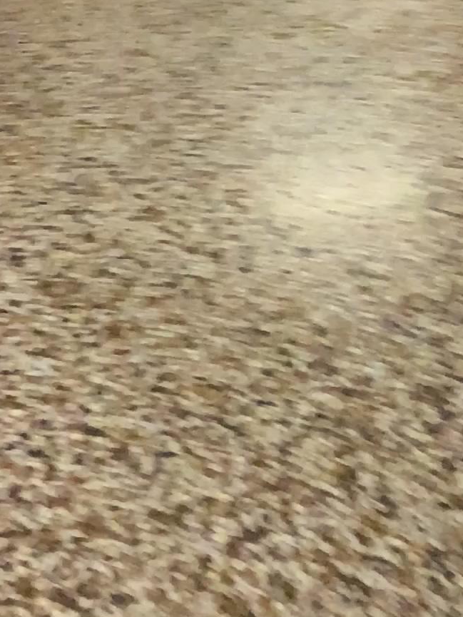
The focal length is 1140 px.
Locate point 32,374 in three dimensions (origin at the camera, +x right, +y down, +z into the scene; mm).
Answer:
(-318, 105, 1845)

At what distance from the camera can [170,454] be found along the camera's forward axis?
1675 millimetres

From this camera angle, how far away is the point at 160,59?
2641mm

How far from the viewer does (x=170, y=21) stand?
279 centimetres

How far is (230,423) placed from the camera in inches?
67.2

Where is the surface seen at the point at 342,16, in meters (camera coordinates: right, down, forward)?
(0.27, -0.71, 2.72)

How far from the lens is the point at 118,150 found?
234cm

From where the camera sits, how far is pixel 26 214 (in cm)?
220

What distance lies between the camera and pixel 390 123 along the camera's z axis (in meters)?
2.31

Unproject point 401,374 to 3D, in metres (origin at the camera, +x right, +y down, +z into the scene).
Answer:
(0.26, 0.10, 1.73)

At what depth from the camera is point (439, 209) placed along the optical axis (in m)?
2.06

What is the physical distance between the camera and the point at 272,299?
1915mm
